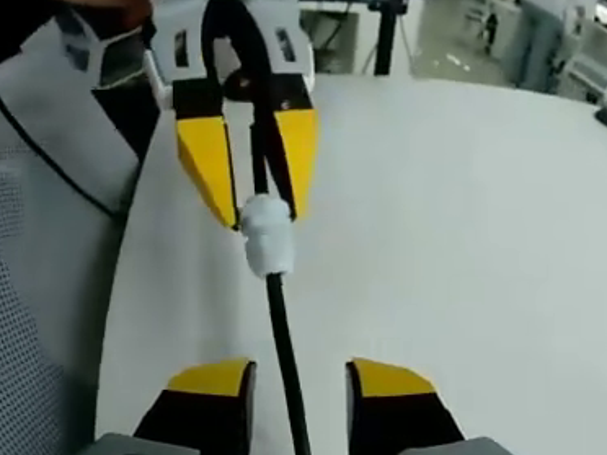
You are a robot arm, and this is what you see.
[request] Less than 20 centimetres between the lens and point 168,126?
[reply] no
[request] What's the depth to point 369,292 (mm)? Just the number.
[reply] 240
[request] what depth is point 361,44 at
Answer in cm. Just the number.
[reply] 170.3
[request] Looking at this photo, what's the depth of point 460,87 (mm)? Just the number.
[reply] 555
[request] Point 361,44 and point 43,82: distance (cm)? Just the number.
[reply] 182.1
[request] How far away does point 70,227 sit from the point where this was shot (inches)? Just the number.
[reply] 8.7
